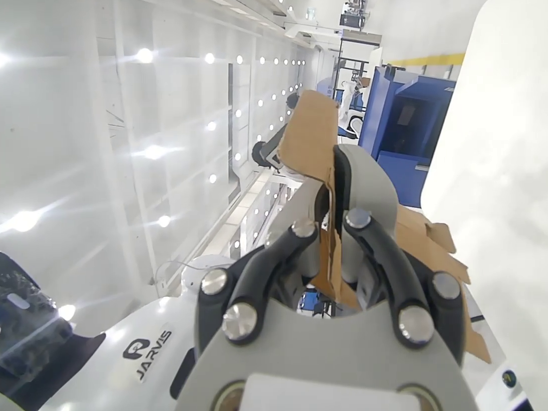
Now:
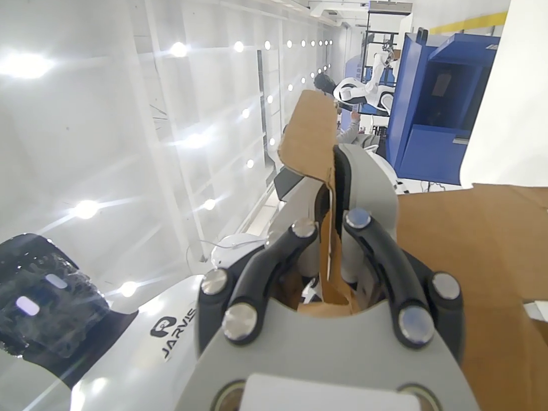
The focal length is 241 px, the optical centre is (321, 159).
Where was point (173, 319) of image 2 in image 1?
[146, 342]
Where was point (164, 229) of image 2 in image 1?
[112, 246]
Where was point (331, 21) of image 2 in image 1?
[305, 43]
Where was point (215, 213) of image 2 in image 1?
[169, 231]
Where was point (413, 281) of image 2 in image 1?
on the gripper
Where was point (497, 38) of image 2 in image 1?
[453, 82]
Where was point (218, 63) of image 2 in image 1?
[186, 73]
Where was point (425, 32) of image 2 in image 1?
[393, 69]
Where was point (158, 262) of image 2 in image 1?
[103, 283]
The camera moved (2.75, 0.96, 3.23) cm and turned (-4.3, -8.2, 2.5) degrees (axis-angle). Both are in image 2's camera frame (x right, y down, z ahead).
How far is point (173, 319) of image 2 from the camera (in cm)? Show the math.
Same point in image 1: (146, 342)
Lens distortion: too large to triangulate
Depth by eye ≈ 33.0 cm
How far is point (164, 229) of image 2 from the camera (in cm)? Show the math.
Same point in image 1: (112, 246)
Lens distortion: too large to triangulate
Depth by eye ≈ 405.2 cm
